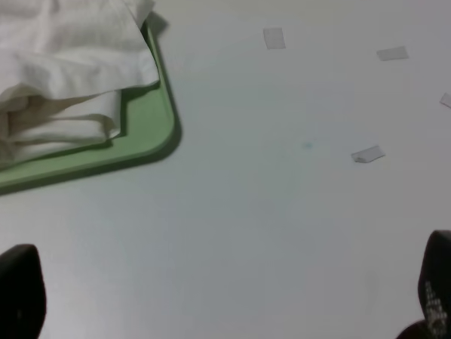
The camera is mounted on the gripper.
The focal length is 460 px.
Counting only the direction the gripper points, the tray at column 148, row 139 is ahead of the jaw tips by 0.284 m.
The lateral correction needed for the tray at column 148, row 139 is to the left.
